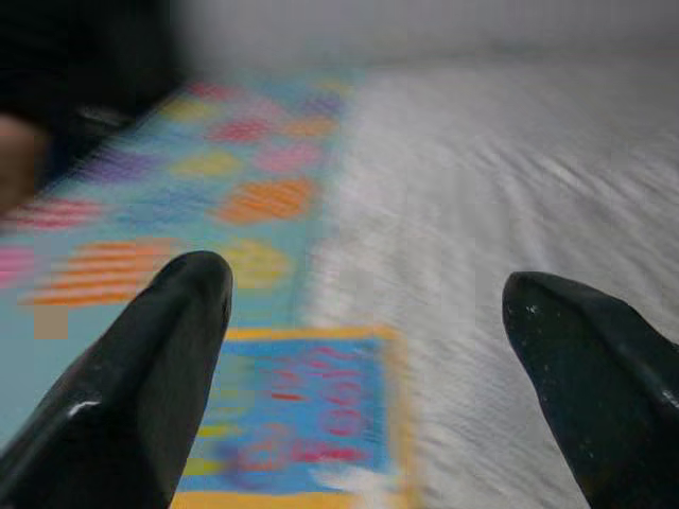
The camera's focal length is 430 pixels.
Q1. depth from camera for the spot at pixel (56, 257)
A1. ~50.6 centimeters

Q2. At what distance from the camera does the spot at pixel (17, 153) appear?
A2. ~85.7 centimeters

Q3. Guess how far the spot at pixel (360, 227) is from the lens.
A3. ~50.6 centimeters

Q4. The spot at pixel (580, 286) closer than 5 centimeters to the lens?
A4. no

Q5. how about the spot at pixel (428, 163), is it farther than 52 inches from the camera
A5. no

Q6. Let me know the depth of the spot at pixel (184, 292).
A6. ~7.9 centimeters

